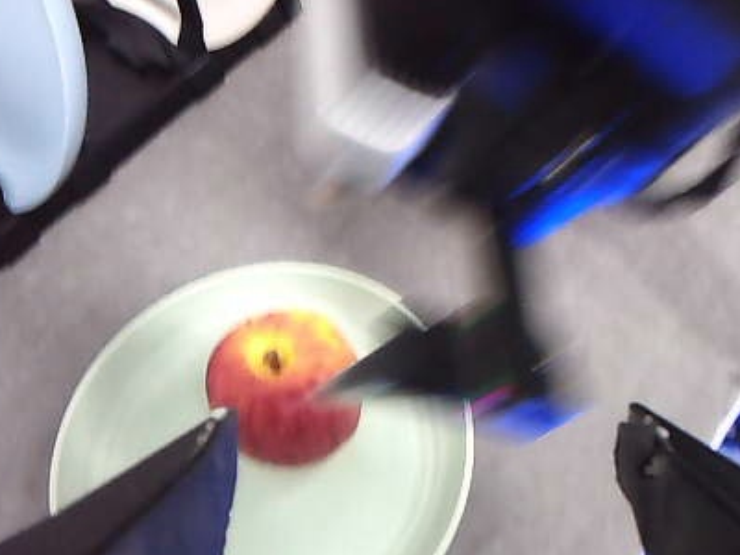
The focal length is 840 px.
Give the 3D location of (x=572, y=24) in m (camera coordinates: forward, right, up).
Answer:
(0.182, 0.045, 0.056)

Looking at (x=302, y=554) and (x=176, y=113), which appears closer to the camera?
(x=302, y=554)

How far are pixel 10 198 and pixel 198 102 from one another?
0.437 ft

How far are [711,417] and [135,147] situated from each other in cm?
37.4

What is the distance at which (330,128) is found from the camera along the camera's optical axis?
19.4cm

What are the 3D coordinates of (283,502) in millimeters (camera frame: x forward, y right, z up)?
(415, -42, -110)

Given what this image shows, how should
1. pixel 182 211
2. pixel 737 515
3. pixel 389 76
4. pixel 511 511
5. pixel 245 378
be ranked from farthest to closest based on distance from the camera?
1. pixel 182 211
2. pixel 511 511
3. pixel 245 378
4. pixel 389 76
5. pixel 737 515

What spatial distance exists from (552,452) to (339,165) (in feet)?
0.871

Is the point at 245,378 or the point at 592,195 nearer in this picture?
the point at 592,195

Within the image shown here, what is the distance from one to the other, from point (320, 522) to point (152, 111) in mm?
279

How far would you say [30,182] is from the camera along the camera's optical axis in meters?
0.477

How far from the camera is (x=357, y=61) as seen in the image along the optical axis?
191 millimetres

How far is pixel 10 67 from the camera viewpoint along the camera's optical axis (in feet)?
1.540

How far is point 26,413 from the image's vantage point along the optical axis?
461 mm

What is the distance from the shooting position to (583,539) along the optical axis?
39.8 centimetres

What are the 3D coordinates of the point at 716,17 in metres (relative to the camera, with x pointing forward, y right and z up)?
(0.181, 0.077, 0.058)

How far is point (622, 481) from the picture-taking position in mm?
130

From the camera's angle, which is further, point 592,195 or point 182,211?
point 182,211

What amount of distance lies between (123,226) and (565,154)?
36.0 centimetres

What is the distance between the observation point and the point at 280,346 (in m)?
0.385

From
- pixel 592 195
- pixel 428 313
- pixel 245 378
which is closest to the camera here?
pixel 592 195

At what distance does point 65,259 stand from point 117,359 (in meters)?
0.096

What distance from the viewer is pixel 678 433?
0.116 m
